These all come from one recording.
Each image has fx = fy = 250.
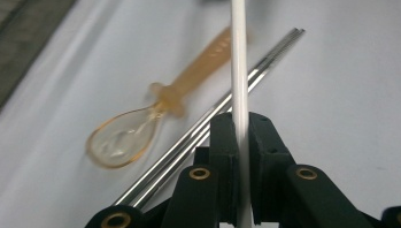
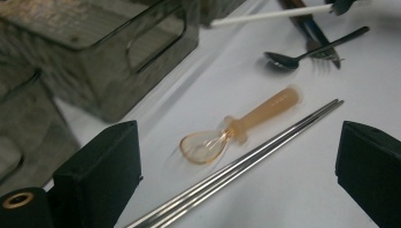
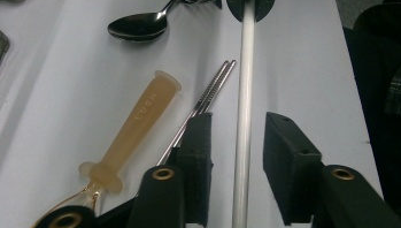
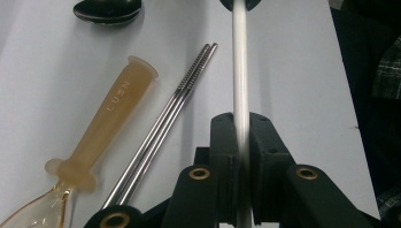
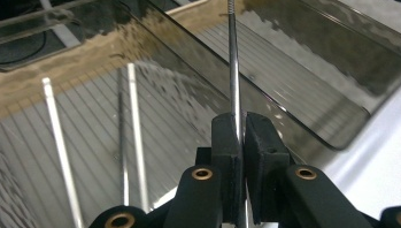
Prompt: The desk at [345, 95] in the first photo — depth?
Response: 17.0 centimetres

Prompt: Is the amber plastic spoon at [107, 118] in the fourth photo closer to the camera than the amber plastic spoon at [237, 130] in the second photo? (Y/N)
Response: Y

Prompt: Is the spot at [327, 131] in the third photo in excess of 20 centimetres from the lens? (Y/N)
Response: N

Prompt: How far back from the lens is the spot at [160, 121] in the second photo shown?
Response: 22.4 centimetres

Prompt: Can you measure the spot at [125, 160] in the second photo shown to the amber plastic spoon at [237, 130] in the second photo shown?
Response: 13.0 centimetres

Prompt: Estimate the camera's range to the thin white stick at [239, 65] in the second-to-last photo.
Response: 9.1 centimetres

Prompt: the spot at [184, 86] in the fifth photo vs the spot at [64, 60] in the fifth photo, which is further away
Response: the spot at [64, 60] in the fifth photo

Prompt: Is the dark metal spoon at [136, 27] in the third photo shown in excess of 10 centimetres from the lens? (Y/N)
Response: Y

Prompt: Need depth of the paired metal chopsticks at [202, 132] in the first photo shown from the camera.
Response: 15.6 centimetres

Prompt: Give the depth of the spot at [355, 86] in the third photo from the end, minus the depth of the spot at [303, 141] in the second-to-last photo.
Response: 2.6 centimetres

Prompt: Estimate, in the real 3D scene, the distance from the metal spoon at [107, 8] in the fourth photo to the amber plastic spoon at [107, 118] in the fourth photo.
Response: 8.3 centimetres

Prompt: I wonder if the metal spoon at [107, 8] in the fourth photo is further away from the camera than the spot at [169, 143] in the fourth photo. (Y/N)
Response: Y

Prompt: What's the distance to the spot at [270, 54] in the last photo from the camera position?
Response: 33.7 centimetres

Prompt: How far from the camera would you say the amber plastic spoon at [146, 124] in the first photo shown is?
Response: 15.2 centimetres

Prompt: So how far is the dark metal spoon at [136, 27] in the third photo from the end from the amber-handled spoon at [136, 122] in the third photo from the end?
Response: 7.9 centimetres

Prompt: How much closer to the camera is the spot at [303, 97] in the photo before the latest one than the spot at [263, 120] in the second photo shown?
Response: 5.5 centimetres

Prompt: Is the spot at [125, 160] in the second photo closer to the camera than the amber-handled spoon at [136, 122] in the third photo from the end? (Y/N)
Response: Y

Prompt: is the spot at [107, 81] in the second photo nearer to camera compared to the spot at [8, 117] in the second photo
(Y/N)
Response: N

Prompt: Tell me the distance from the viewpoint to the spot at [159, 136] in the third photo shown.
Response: 16.6 centimetres

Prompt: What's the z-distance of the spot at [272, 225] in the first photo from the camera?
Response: 12.6 centimetres

